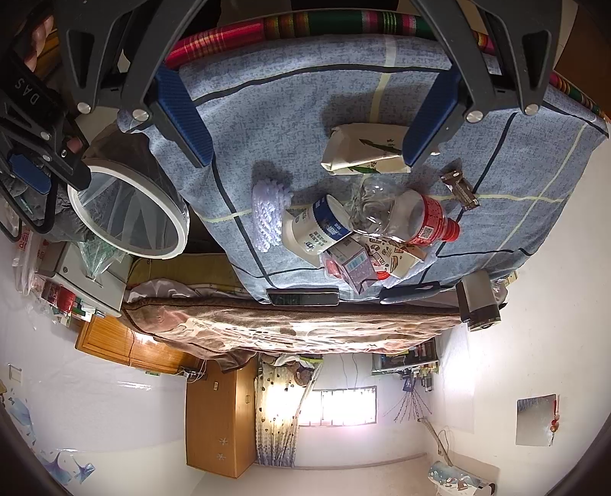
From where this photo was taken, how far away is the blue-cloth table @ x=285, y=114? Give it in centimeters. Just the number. 17.5
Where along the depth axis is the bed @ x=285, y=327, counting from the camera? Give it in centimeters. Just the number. 108.4
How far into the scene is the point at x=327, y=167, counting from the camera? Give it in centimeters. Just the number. 18.7
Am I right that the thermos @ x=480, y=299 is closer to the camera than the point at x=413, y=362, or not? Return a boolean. True
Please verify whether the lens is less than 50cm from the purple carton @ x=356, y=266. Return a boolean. True
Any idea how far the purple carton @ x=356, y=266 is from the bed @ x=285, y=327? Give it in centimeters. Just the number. 91.5
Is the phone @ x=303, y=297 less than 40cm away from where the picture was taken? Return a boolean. False
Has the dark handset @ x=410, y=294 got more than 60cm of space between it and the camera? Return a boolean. False
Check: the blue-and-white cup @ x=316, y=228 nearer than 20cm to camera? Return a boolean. False
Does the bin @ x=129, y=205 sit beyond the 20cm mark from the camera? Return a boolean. True
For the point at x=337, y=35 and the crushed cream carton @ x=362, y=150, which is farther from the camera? crushed cream carton @ x=362, y=150
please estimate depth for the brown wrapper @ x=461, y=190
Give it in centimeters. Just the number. 23.7
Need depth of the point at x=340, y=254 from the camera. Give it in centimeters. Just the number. 29.3
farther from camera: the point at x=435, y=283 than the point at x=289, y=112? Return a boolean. True
